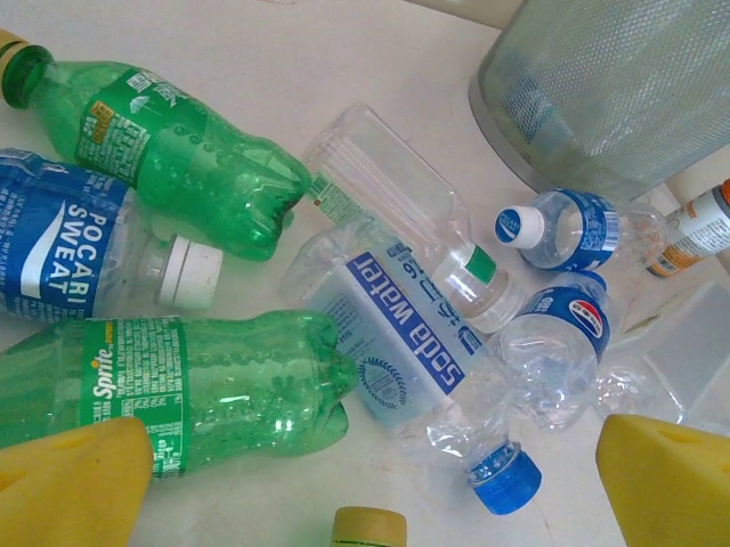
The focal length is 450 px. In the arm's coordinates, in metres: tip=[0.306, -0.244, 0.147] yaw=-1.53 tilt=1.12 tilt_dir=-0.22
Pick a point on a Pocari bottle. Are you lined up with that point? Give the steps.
Pocari bottle: at (63, 244)
Going straight down, the gripper lands at: (231, 510)
Gap right in the picture ≈ -0.084 m
Gap up in the picture ≈ 0.073 m
Picture right, in the arm's axes = (cos(yaw), sin(yaw)) = (cos(-1.53), sin(-1.53)) = (0.041, -0.999)
Picture up, in the arm's axes = (-sin(yaw), cos(yaw)) = (0.999, 0.041)
Move = gap right × picture right + gap up × picture up = -0.084 × (0.041, -0.999) + 0.073 × (0.999, 0.041) = (0.069, 0.087) m
Goal = tip + move = (0.306, -0.244) + (0.069, 0.087) = (0.375, -0.157) m
Length of the move = √(0.069² + 0.087²) = 0.111 m
Lined up (within 0.02 m)? 0.111 ≥ 0.02, so no
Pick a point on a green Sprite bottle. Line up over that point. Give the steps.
Green Sprite bottle: at (172, 389)
Going straight down, the gripper lands at: (231, 510)
Gap right in the picture ≈ -0.037 m
Gap up in the picture ≈ 0.028 m
Picture right, in the arm's axes = (cos(yaw), sin(yaw)) = (cos(-1.53), sin(-1.53)) = (0.041, -0.999)
Picture up, in the arm's axes = (-sin(yaw), cos(yaw)) = (0.999, 0.041)
Move = gap right × picture right + gap up × picture up = -0.037 × (0.041, -0.999) + 0.028 × (0.999, 0.041) = (0.026, 0.038) m
Goal = tip + move = (0.306, -0.244) + (0.026, 0.038) = (0.332, -0.206) m
Length of the move = √(0.026² + 0.038²) = 0.046 m
Lined up already (within 0.02 m)? 0.046 ≥ 0.02, so no
